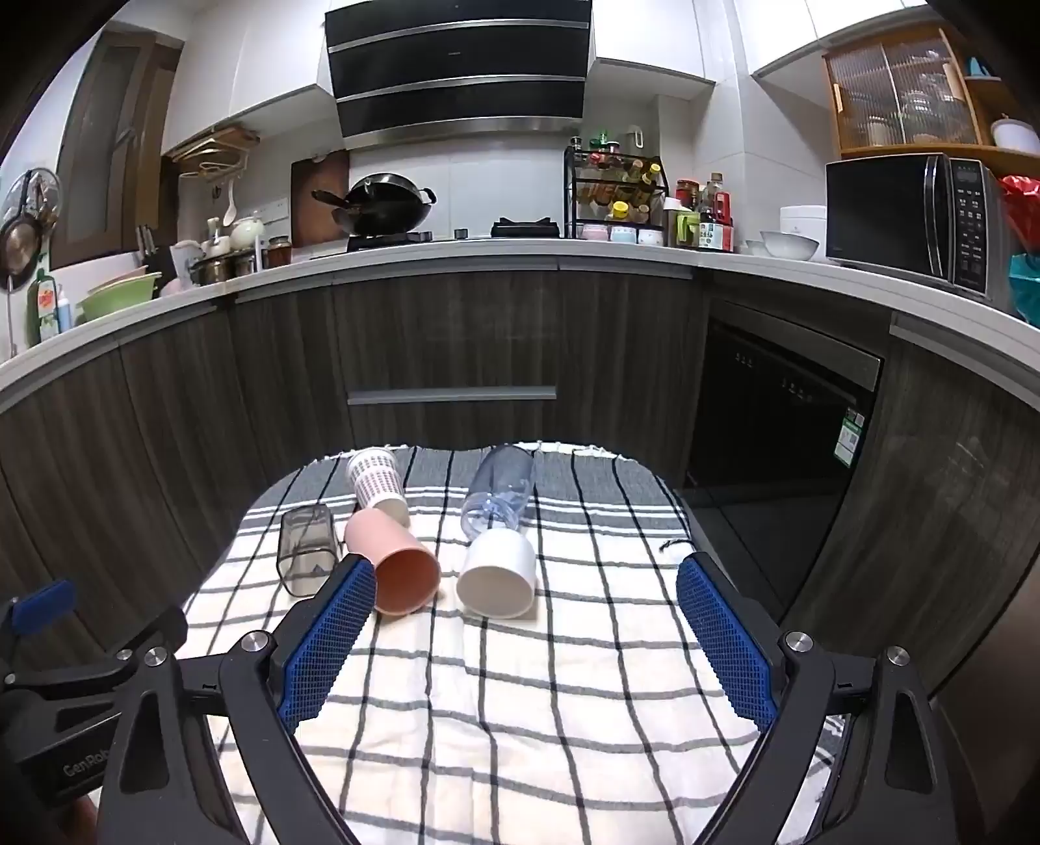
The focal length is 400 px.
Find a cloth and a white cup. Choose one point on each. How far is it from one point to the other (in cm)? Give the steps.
Cloth: pixel (586, 720), depth ≈ 24.5 cm
White cup: pixel (496, 579), depth ≈ 32.2 cm
Difference in the image plane ≈ 11.6 cm
Depth difference = 32.2 - 24.5 = 7.7 cm
Total distance = sqrt(difference in the image plane^2 + depth difference^2) = sqrt(11.6^2 + 7.7^2) = 13.9 cm
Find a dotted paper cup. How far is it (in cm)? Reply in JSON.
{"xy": [374, 476], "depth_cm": 45.6}
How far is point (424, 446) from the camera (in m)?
1.130
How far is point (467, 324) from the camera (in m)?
0.981
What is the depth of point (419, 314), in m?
0.963
